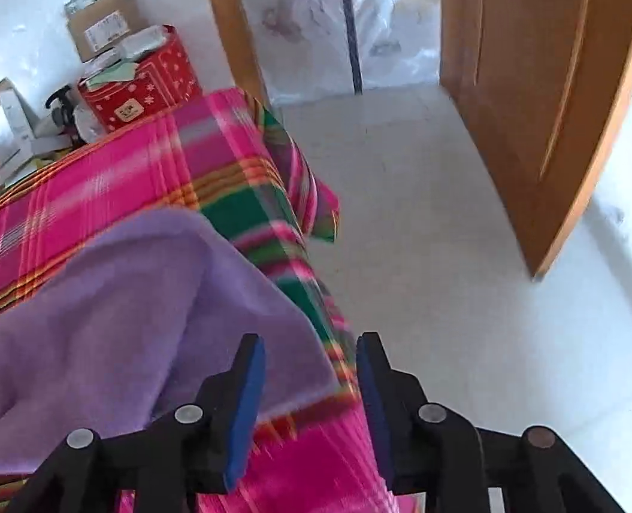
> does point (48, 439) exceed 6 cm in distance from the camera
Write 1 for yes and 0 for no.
1
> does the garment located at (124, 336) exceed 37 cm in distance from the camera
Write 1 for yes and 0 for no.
0
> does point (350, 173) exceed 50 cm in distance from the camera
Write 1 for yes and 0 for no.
1
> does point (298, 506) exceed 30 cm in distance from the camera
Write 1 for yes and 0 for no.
0
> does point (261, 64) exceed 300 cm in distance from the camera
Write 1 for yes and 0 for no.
0
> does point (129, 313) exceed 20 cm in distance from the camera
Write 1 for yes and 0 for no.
0
